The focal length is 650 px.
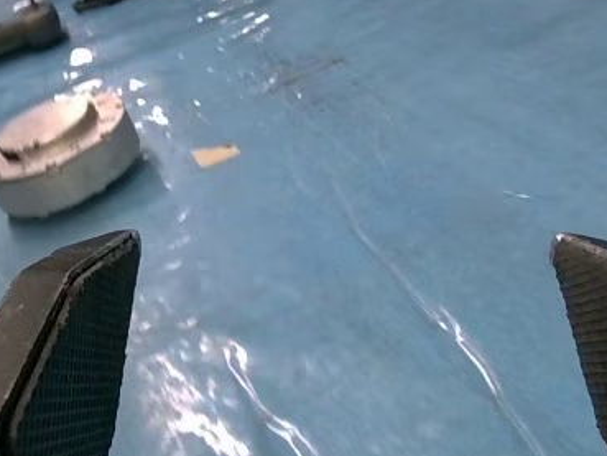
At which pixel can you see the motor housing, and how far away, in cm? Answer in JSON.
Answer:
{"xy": [58, 152], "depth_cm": 32.4}

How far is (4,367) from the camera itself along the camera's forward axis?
2.55 inches

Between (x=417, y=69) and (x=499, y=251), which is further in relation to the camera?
(x=417, y=69)

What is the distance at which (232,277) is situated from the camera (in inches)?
10.59

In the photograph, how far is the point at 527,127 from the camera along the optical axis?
0.942ft

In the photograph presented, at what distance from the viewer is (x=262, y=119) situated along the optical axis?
0.37 metres

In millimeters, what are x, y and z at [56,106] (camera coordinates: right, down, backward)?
(-137, -68, -350)

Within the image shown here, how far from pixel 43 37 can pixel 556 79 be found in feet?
1.62

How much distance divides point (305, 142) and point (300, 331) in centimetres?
13.1

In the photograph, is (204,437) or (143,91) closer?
(204,437)

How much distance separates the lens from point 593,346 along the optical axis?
0.10m

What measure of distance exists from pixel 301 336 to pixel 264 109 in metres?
0.19

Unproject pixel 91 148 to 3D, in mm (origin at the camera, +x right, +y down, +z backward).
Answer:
(-109, -40, -326)

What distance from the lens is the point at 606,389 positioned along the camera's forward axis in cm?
9.2

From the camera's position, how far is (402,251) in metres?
0.25

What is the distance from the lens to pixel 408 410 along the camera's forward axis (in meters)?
0.20

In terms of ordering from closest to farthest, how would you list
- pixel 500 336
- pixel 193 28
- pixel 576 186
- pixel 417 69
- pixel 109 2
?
1. pixel 500 336
2. pixel 576 186
3. pixel 417 69
4. pixel 193 28
5. pixel 109 2
